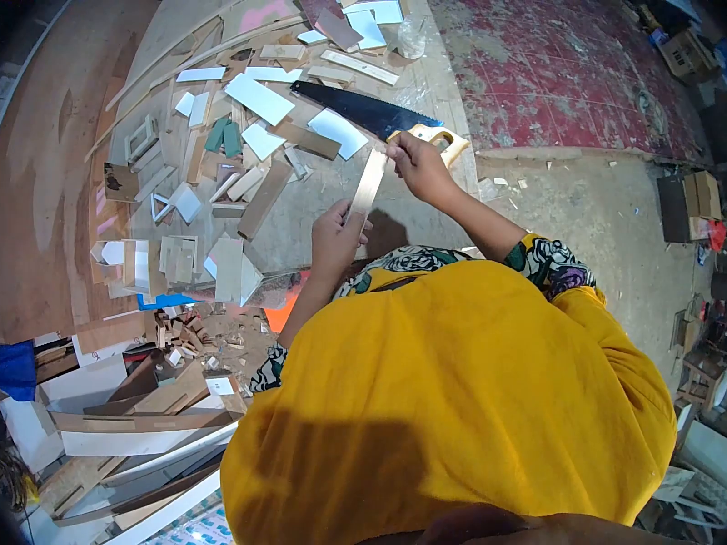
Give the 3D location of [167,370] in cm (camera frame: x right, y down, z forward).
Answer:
(-110.1, 53.4, 121.0)

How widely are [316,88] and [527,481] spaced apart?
2.447 feet

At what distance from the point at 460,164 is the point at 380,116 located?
0.199 meters

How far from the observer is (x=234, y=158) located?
1.859ft

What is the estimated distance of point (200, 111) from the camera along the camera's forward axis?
55.1 cm

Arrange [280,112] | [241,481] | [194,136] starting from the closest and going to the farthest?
[241,481] → [280,112] → [194,136]

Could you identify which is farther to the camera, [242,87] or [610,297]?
[610,297]

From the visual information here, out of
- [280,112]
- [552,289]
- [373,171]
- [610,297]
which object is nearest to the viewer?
[552,289]

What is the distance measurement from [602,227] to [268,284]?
171.6 centimetres

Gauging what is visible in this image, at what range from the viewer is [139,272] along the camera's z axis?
2.057 ft

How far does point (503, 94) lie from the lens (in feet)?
3.402

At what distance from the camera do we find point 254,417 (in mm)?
231

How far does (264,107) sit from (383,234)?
401 mm

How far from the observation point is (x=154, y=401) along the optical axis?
101.9cm

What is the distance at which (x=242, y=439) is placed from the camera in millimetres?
212

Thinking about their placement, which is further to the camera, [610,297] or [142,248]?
[610,297]

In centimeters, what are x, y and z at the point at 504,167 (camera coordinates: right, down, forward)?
(67.8, -51.6, 116.2)

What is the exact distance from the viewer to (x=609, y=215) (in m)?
1.130

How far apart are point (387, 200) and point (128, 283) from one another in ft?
2.427

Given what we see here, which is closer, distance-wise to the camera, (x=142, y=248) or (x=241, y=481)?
(x=241, y=481)

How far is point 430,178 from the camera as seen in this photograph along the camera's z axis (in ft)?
1.105

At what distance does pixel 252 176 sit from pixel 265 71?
30.1cm

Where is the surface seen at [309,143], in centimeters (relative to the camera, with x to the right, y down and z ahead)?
(-11.7, -28.0, 55.2)
